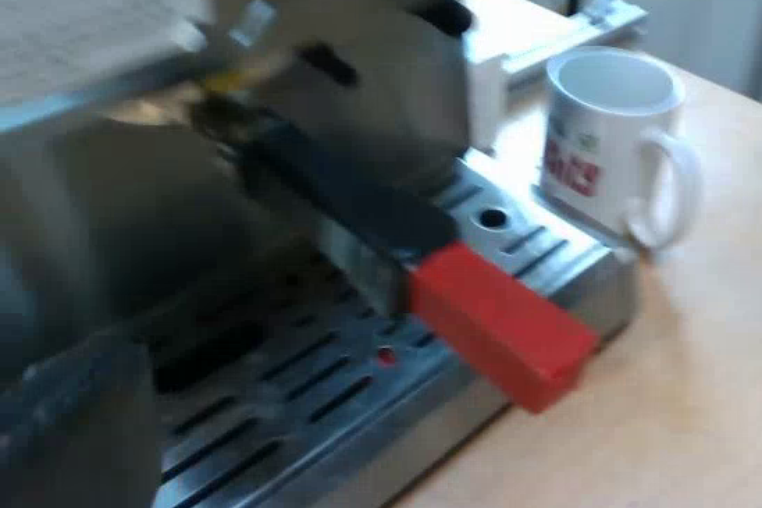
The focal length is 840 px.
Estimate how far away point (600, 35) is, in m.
0.723
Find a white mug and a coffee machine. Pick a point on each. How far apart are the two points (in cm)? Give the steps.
White mug: pixel (616, 151), depth ≈ 49.9 cm
Coffee machine: pixel (239, 171), depth ≈ 25.0 cm
Offset across the image ≈ 16.0 cm
Depth offset = 49.9 − 25.0 = 24.9 cm
Straight-line distance = √(offset across the image² + depth offset²) = √(16.0² + 24.9²) = 29.6 cm
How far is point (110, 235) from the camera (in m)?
0.348
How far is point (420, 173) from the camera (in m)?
0.485
